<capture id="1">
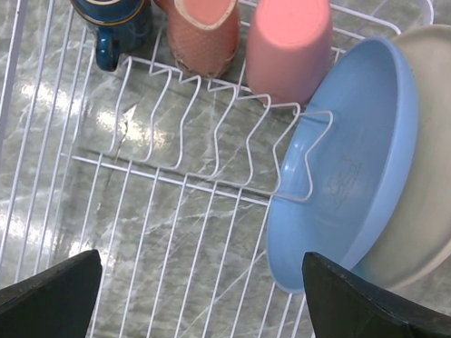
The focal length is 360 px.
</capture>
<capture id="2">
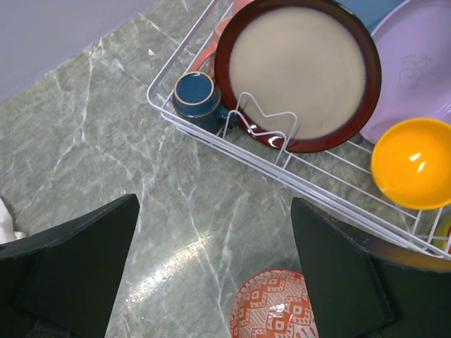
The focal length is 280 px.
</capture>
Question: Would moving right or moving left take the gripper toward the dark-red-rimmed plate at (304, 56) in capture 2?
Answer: Right.

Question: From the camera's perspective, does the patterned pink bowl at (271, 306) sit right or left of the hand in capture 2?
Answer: Right.

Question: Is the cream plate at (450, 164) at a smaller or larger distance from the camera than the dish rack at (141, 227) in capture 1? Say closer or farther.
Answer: Closer.

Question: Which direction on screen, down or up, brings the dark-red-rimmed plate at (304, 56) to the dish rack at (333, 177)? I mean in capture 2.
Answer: Down.

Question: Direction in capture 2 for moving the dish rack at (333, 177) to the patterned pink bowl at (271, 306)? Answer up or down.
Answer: Down.

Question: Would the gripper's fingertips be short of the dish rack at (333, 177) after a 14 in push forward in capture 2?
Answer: No.

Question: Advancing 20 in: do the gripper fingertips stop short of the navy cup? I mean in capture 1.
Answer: No.

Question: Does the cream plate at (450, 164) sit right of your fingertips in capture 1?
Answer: Yes.

